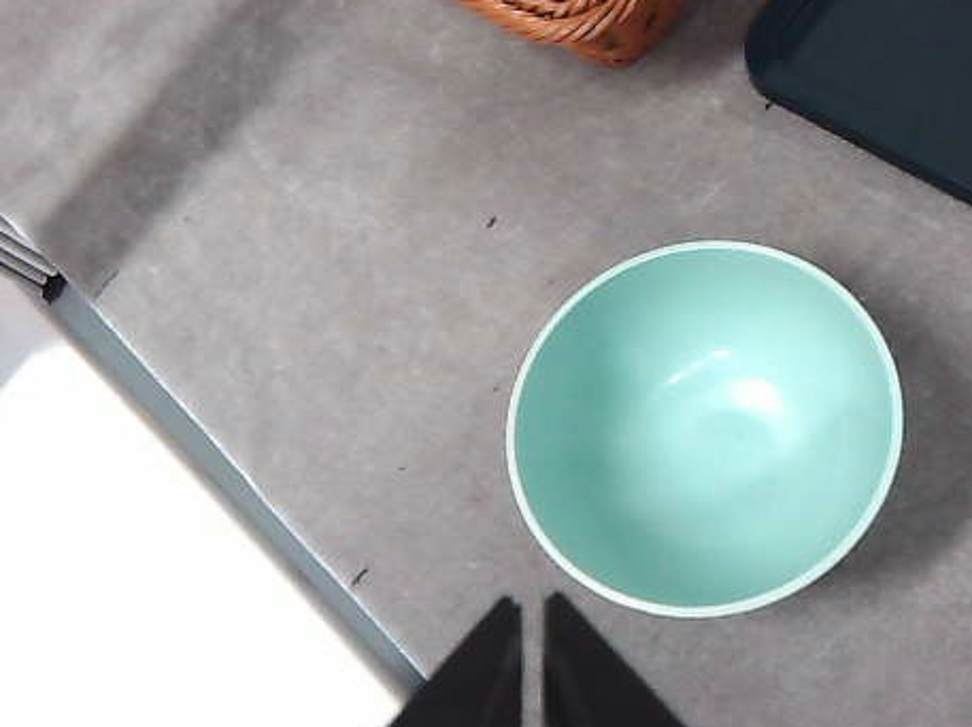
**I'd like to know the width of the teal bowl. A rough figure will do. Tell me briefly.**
Around 118 mm across.

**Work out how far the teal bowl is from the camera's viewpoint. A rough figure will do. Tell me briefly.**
Approximately 341 mm.

